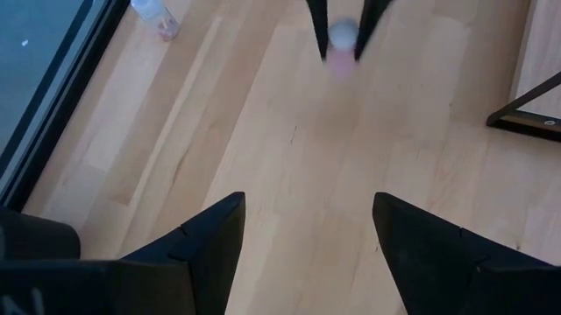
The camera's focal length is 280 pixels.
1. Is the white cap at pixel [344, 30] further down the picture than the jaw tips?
no
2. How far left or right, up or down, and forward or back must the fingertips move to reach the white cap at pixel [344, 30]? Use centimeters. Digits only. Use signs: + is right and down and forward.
[+4.0, -7.7, +16.0]
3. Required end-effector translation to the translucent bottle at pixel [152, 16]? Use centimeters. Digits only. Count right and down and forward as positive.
[-18.2, -10.7, +31.3]
